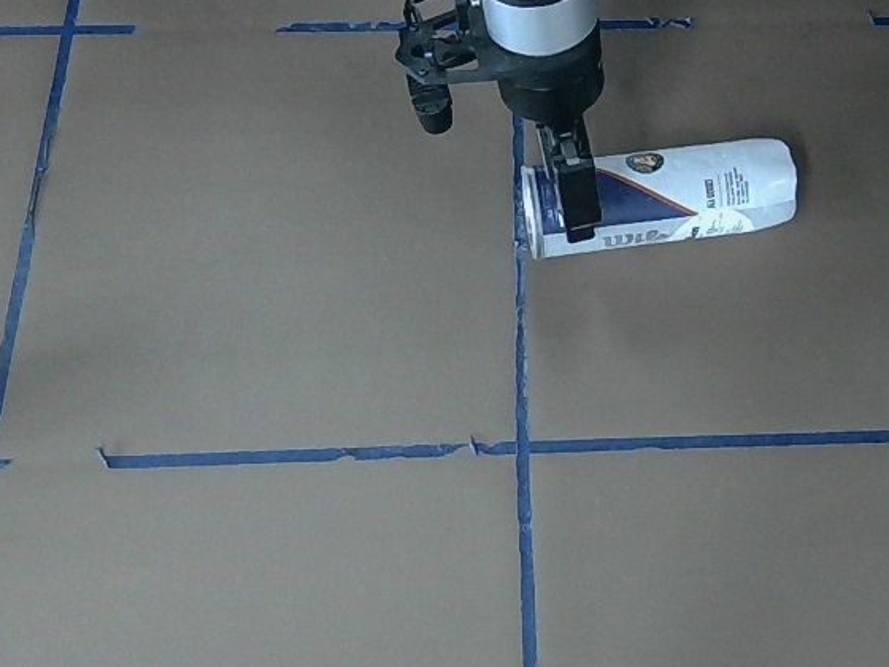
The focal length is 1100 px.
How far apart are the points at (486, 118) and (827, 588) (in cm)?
48.2
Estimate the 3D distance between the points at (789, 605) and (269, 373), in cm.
43.0
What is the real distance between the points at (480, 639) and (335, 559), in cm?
12.0
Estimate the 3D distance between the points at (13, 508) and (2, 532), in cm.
1.8
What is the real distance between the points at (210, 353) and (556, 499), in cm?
29.2
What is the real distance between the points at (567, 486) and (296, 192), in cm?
34.0
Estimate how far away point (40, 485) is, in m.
0.806
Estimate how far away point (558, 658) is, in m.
0.774
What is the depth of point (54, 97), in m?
0.941
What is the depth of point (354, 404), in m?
0.842
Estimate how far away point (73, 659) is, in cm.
75.7
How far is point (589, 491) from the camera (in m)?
0.818
